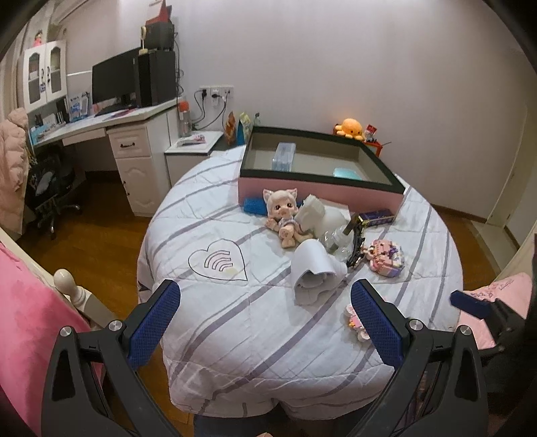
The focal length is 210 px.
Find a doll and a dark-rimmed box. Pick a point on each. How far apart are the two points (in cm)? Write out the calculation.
Doll: pixel (282, 208), depth ≈ 24.4 cm
Dark-rimmed box: pixel (319, 154), depth ≈ 48.6 cm
Difference in the image plane ≈ 19.3 cm
Depth difference = 48.6 - 24.4 = 24.2 cm
Straight-line distance = √(difference in the image plane² + depth difference²) = √(19.3² + 24.2²) = 31.0 cm
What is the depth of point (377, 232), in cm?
28.7
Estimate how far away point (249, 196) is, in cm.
30.9
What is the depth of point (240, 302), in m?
0.19
